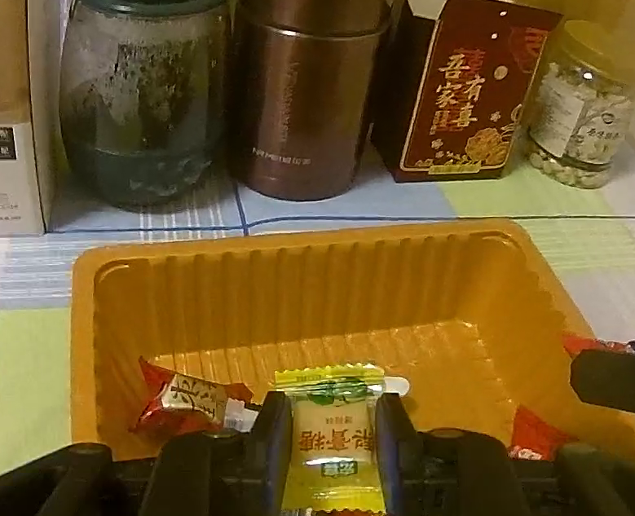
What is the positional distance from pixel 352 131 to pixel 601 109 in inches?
9.08

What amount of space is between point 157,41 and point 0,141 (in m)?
0.12

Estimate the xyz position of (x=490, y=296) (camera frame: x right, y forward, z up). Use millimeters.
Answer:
(110, 380, -24)

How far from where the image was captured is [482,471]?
3.54 inches

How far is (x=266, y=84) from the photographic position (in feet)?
1.36

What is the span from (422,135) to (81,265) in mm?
285

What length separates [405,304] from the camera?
37.7cm

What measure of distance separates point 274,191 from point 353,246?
0.449 feet

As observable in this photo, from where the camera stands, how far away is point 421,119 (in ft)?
1.51

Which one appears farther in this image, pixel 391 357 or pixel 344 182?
pixel 344 182

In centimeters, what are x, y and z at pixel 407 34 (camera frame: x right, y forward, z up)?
(6.8, 44.4, 17.1)

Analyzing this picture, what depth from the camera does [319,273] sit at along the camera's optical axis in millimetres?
348

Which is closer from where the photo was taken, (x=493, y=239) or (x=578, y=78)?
(x=493, y=239)

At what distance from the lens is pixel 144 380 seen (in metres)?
0.30

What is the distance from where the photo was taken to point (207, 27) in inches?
14.40

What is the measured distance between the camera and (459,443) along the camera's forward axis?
0.337ft

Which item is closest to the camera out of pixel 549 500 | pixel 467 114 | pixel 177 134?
pixel 549 500

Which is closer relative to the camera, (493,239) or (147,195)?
(493,239)

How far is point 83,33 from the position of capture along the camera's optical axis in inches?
13.68

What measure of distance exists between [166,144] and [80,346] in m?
0.17

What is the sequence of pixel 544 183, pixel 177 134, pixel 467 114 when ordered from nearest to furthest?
pixel 177 134 → pixel 467 114 → pixel 544 183

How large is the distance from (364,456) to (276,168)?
33.4cm

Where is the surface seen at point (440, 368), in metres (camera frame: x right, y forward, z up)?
(0.075, 0.367, -0.068)
